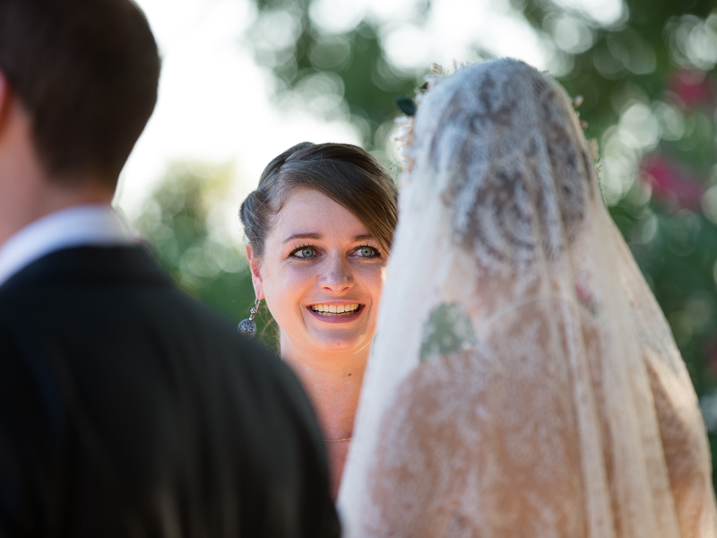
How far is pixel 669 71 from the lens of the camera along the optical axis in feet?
21.3

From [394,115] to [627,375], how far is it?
23.7ft

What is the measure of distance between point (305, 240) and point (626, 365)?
5.26 ft

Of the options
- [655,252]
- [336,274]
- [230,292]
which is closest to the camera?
[336,274]

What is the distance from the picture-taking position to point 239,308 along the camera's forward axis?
9030mm

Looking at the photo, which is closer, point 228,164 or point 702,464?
point 702,464

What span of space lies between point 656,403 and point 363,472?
2.74ft

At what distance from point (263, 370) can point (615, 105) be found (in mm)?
6764

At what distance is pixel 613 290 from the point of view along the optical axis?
2.13 m

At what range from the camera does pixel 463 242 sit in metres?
2.02

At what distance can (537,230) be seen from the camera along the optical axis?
79.9 inches

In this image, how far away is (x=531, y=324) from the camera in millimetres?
1953

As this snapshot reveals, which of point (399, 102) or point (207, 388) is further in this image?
point (399, 102)

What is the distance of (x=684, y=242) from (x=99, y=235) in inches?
194

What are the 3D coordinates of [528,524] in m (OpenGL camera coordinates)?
(0.40, -0.60, -1.86)

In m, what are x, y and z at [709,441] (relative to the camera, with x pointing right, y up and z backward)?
(2.41, -1.19, -5.48)

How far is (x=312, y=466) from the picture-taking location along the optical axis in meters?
1.44

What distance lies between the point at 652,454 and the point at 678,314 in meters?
3.86

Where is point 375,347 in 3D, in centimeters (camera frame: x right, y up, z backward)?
(5, -21, -210)

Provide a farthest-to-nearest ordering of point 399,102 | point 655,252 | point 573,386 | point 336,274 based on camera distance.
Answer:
point 655,252 → point 336,274 → point 399,102 → point 573,386

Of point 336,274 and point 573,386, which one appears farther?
point 336,274

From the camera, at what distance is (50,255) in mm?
1242

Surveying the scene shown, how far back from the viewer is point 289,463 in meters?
1.37
